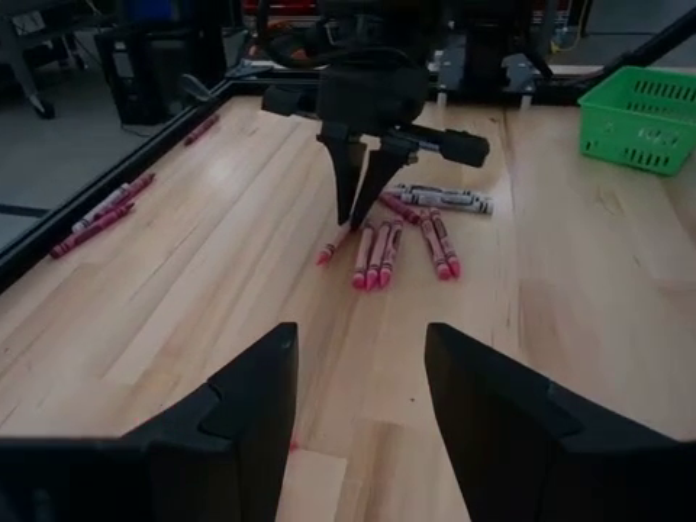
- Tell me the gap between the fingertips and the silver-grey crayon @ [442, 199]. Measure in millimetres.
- Roughly 338 millimetres.
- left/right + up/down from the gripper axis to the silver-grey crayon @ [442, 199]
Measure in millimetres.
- Right: 93 millimetres, then down: 34 millimetres.
